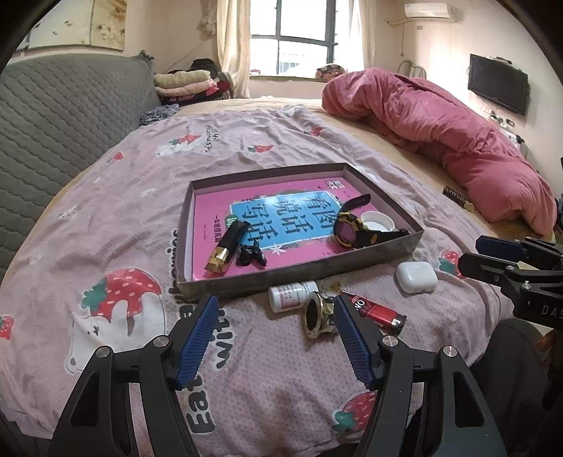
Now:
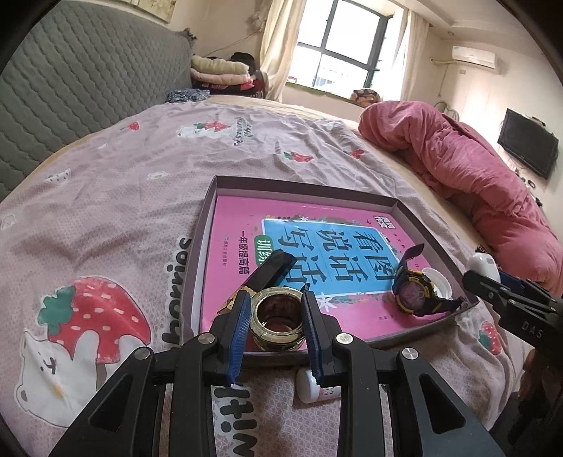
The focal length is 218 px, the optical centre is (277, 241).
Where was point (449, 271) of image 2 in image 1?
[395, 212]
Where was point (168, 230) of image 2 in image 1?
[164, 227]
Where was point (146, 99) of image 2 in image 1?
[121, 127]
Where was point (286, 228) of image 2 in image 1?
[248, 206]
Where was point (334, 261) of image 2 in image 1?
[285, 221]
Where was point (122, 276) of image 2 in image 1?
[137, 264]
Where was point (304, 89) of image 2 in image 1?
[269, 78]
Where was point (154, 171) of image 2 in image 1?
[145, 189]
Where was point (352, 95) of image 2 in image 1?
[316, 74]
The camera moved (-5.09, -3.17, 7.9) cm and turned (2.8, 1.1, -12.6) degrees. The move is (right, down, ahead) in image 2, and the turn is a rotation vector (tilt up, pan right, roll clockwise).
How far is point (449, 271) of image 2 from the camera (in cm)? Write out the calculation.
Same point in image 1: (395, 212)
Lens distortion: too large to triangulate
Depth ≈ 21.9 cm
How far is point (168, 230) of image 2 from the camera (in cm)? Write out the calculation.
Same point in image 1: (164, 227)
Lens distortion: too large to triangulate
Depth ≈ 21.2 cm
